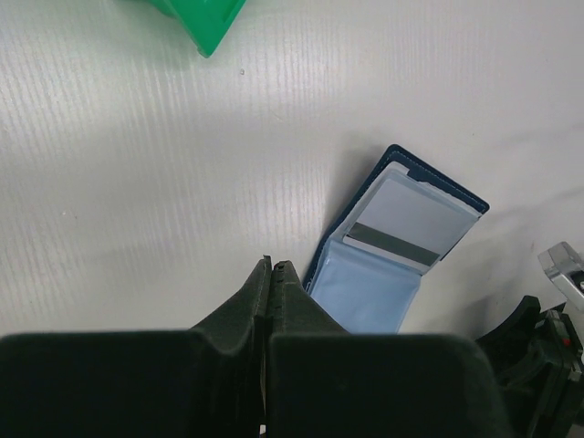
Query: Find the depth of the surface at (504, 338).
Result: 32.1 cm.
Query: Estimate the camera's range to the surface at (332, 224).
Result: Roughly 25.2 cm from the viewpoint.
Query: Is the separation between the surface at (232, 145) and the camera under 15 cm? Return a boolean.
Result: False
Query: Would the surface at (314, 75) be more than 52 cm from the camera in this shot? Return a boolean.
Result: False
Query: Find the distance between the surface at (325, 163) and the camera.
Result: Estimated at 23.9 cm.
